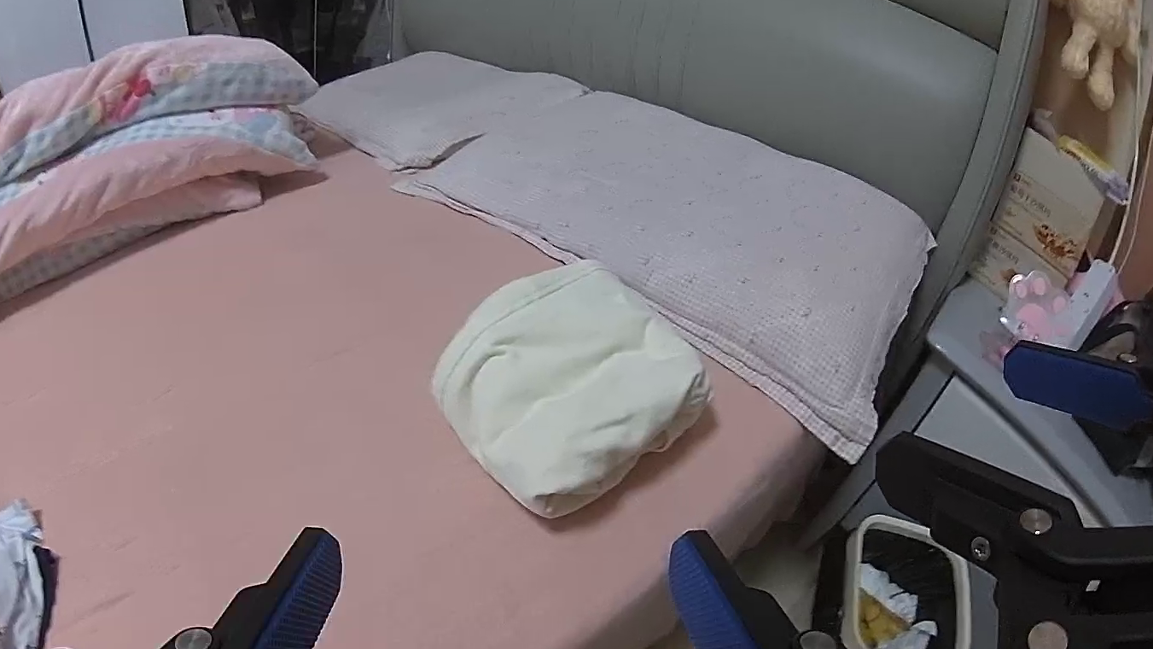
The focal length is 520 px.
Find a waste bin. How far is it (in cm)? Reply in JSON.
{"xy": [899, 596], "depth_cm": 47.4}
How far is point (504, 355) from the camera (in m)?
0.374
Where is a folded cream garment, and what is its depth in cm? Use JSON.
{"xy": [570, 391], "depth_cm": 35.9}
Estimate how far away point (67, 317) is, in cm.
56.5
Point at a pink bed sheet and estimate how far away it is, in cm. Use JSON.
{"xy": [212, 408], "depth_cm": 44.0}
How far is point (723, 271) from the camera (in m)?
0.489
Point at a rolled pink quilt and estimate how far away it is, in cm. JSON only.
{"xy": [84, 186], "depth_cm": 54.6}
